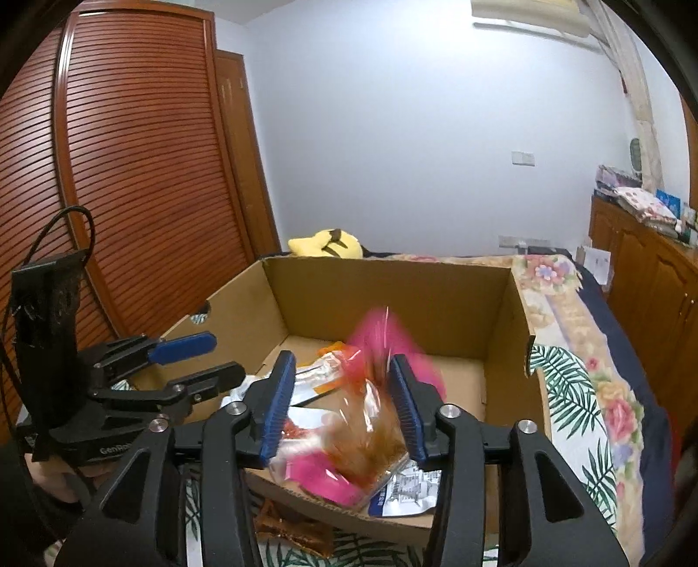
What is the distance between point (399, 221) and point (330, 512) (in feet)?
6.410

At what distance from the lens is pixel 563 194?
1310 millimetres

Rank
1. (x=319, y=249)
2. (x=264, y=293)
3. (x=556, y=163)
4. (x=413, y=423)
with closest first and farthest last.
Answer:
1. (x=413, y=423)
2. (x=264, y=293)
3. (x=319, y=249)
4. (x=556, y=163)

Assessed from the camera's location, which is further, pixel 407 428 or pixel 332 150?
pixel 332 150

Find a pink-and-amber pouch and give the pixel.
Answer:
(371, 419)

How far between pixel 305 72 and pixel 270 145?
0.669m

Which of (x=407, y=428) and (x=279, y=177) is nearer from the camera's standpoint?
(x=407, y=428)

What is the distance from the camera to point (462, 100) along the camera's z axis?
128.6 cm

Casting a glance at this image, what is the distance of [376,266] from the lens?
28.7 cm

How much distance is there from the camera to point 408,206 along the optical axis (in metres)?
1.816

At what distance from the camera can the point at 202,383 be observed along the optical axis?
0.464ft

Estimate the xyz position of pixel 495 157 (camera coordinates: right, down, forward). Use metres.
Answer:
(1.015, -0.870, 1.407)

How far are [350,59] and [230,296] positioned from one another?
1934 millimetres

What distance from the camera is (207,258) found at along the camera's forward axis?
967 mm

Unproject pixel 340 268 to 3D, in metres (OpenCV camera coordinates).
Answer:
(-0.002, -0.024, 0.306)

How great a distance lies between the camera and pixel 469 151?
145.7cm

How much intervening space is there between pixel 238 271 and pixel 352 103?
138.5 cm

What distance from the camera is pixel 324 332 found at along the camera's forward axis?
1.194 feet
